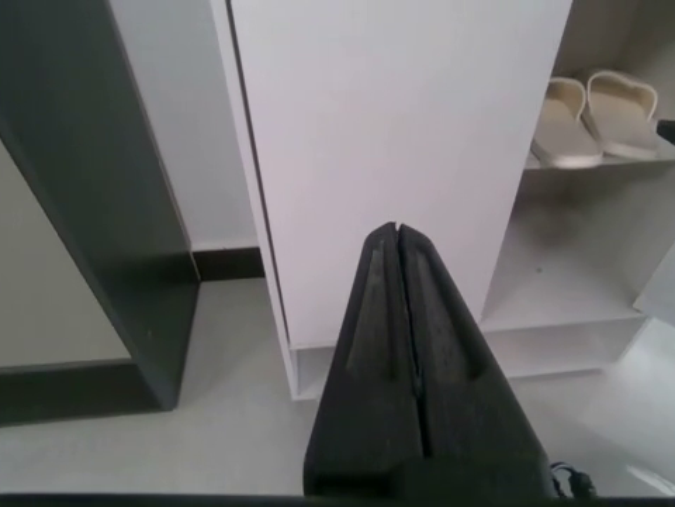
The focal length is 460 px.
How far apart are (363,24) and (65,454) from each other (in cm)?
63.7

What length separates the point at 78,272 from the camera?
46.1 cm

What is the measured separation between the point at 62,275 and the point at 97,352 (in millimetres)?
128

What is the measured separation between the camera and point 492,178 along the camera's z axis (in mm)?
421

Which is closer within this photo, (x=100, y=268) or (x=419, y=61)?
(x=419, y=61)

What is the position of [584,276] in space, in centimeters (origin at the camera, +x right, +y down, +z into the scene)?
(35.2, 3.3, 63.6)

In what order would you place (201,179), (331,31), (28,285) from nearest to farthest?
(331,31)
(28,285)
(201,179)

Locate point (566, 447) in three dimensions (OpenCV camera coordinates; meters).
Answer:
(0.317, 0.269, 0.616)

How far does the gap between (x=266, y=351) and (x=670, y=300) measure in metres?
0.560

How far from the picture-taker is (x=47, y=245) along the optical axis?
435 millimetres

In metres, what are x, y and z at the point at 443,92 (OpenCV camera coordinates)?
(0.084, -0.127, 0.360)

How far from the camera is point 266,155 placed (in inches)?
15.32

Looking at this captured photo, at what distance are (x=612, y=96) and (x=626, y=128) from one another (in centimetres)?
6.7

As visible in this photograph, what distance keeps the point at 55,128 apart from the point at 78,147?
0.119 ft

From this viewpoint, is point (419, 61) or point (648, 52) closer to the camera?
point (419, 61)

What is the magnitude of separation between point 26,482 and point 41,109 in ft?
1.554

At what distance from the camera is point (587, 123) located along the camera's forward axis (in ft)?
1.764

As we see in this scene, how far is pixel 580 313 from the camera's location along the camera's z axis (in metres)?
0.597

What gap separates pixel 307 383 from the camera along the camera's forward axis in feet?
2.136

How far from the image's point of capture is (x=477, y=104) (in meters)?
0.370

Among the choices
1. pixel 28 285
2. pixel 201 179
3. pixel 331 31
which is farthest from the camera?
pixel 201 179

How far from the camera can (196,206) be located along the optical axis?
29.02 inches
